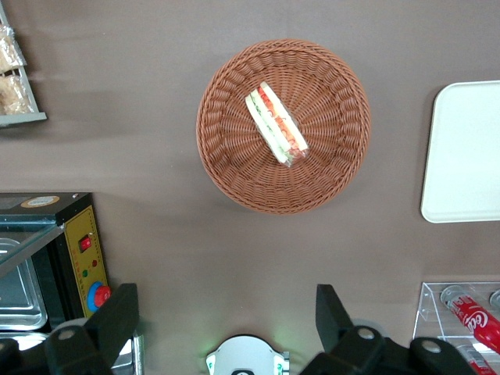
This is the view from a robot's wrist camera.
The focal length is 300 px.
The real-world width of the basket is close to 11.4 inches.
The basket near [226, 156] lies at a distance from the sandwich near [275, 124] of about 5.3 inches.
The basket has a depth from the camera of 22.4 inches.
